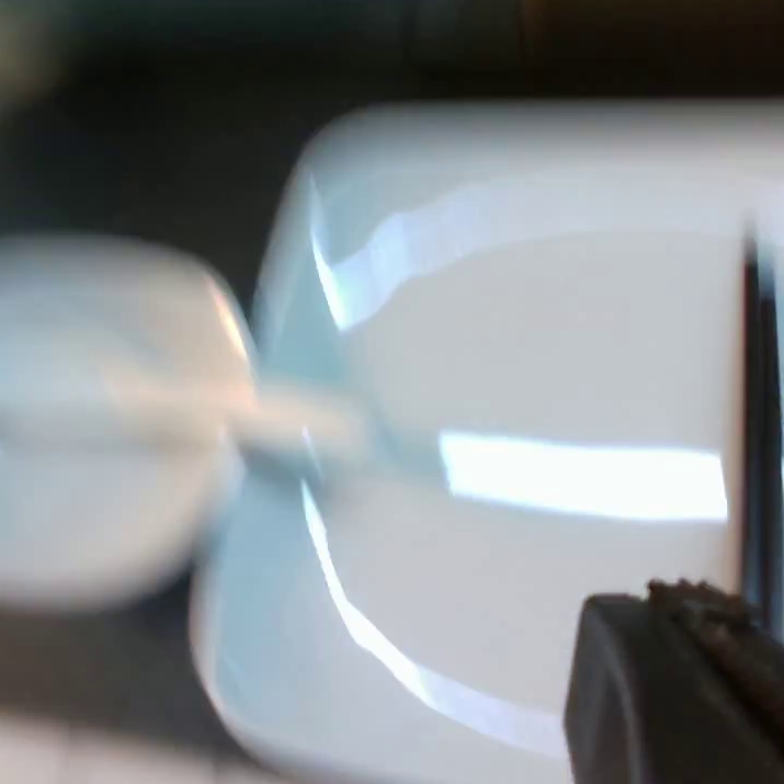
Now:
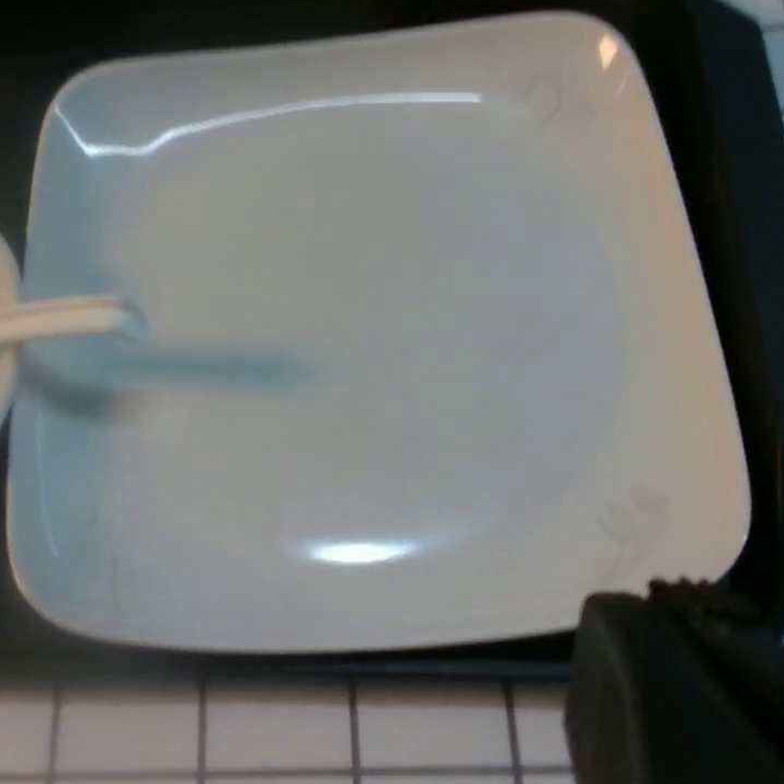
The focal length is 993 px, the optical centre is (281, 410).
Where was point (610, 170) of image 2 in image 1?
out of view
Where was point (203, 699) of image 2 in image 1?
out of view
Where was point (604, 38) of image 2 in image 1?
out of view
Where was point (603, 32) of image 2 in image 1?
out of view
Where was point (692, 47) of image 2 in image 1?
out of view
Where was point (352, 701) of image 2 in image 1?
out of view
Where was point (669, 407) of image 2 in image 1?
out of view
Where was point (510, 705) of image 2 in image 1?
out of view
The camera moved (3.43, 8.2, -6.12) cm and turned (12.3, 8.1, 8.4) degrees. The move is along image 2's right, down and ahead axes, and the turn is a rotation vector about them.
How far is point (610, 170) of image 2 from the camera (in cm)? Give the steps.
Match in image 1: out of view, so can't triangulate
Depth ~ 39.0 cm
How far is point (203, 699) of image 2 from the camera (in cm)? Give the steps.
Match in image 1: out of view, so can't triangulate
Depth ~ 32.1 cm
